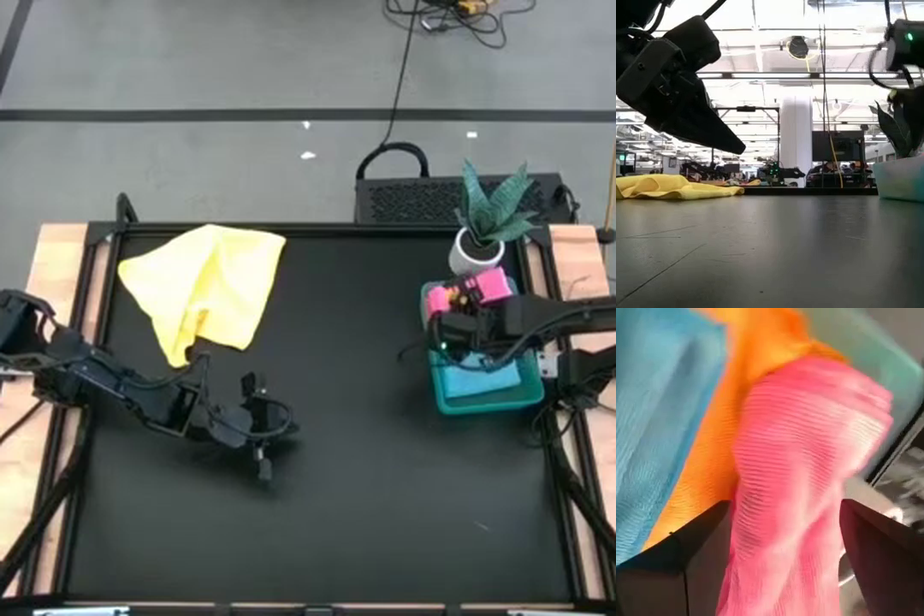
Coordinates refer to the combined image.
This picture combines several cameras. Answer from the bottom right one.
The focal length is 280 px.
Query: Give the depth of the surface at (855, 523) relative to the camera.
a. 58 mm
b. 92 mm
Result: b.
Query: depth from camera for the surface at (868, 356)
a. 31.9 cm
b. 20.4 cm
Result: b.
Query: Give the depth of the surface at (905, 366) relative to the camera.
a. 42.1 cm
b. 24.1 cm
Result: b.
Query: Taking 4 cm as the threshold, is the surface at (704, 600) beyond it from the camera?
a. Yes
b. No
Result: a.
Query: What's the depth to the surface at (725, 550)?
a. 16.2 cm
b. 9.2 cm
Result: b.
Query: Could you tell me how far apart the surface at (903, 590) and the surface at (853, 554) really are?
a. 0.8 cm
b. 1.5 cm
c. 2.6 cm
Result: c.
